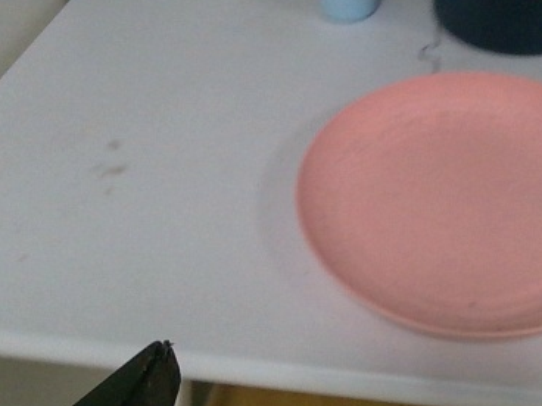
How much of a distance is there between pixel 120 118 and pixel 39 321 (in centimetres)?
19.9

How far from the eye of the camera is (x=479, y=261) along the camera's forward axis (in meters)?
0.357

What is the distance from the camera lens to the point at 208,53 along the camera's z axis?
0.569 metres

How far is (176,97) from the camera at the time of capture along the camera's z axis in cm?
53.3

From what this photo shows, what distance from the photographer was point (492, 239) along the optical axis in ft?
1.204

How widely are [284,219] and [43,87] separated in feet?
0.973

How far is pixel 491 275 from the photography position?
1.142 ft

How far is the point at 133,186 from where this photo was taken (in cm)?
46.4

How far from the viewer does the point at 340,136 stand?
1.397ft

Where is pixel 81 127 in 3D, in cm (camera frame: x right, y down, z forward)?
(-15.8, -6.4, 52.6)

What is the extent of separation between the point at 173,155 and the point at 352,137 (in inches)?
5.76

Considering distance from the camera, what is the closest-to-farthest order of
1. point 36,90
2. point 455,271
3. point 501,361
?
1. point 501,361
2. point 455,271
3. point 36,90

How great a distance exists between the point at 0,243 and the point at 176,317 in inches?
6.20

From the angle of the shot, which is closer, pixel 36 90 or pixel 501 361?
pixel 501 361

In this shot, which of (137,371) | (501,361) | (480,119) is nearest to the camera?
(137,371)

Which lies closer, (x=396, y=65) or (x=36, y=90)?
(x=396, y=65)

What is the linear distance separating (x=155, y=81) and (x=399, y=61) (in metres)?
0.221

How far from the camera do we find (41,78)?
1.925 feet

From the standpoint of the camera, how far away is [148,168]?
1.560 ft

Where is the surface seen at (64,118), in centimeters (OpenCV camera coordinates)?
(-17.7, -7.3, 54.0)

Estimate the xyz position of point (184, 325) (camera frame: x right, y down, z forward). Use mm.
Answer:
(-52, 76, 369)

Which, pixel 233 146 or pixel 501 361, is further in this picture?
pixel 233 146

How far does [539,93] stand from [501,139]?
44 millimetres
